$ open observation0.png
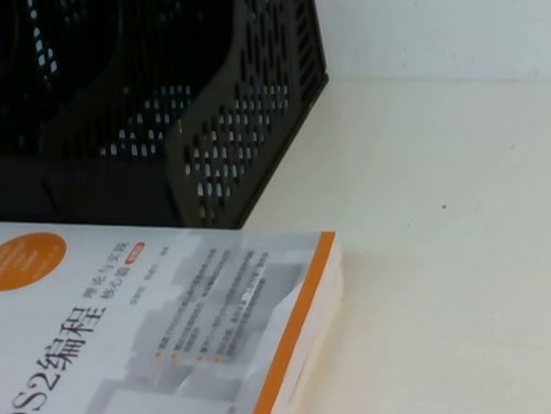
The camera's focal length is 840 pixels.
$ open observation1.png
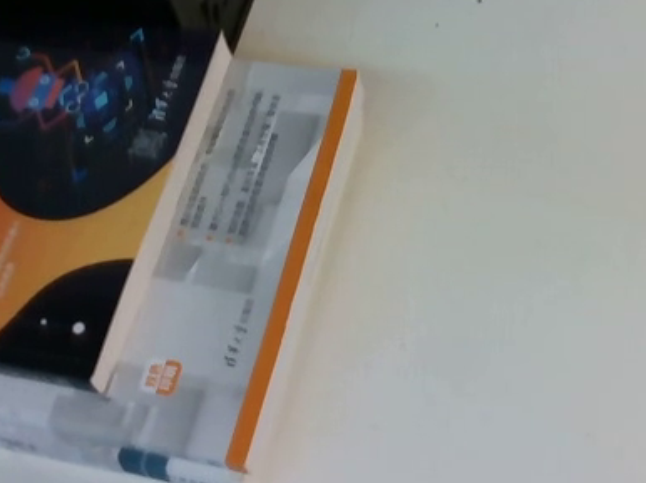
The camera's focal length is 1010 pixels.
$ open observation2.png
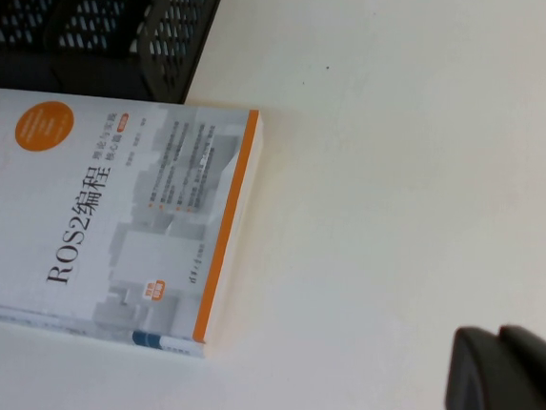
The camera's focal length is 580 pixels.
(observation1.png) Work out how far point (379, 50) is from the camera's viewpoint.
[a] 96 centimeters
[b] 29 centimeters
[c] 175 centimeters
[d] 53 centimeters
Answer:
[d]
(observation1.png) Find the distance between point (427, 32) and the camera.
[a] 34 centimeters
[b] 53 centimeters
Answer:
[b]
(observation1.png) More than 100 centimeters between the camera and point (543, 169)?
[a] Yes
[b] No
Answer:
[b]
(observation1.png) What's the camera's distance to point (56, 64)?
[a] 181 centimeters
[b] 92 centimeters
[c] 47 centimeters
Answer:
[c]
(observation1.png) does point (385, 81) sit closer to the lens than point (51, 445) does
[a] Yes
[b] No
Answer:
[b]
